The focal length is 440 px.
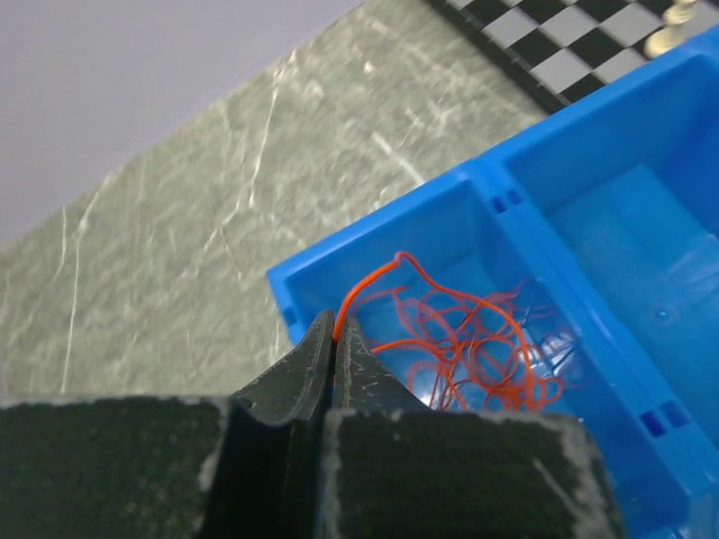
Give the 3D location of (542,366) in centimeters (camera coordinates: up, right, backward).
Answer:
(-6.9, 13.4, -31.8)

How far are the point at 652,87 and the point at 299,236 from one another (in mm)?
291

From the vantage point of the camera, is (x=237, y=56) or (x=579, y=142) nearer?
(x=579, y=142)

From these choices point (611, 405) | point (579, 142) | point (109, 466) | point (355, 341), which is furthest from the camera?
point (579, 142)

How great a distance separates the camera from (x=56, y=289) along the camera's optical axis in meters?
0.481

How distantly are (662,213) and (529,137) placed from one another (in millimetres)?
150

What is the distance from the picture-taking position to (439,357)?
34.0 cm

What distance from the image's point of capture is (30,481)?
0.100 feet

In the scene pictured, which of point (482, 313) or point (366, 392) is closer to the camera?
point (366, 392)

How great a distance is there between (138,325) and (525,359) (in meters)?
0.359

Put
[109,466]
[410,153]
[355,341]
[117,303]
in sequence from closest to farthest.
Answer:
[109,466] → [355,341] → [410,153] → [117,303]

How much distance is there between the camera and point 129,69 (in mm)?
447

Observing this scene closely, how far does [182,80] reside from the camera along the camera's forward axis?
482mm

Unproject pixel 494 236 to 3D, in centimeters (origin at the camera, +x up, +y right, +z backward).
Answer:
(2.2, 8.6, -27.5)

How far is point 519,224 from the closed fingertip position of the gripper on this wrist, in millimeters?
147

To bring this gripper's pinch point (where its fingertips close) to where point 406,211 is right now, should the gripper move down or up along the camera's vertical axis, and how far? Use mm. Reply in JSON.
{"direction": "up", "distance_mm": 55}

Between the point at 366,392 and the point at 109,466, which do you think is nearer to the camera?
the point at 109,466

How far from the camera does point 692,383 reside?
0.964ft

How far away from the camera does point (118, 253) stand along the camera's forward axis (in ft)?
1.556

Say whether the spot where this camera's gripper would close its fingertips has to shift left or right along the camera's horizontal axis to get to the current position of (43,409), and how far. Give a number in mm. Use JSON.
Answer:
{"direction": "left", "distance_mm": 19}

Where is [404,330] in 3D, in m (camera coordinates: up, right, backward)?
(-0.047, 0.038, -0.355)

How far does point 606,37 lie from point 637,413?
334 millimetres

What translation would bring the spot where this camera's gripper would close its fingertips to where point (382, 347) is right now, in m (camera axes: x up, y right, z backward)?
(-0.042, 0.025, -0.201)

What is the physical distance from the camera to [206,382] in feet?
1.290

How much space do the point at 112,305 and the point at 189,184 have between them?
0.150 meters

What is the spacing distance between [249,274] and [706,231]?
37.4 centimetres

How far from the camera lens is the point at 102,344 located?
43.8 cm
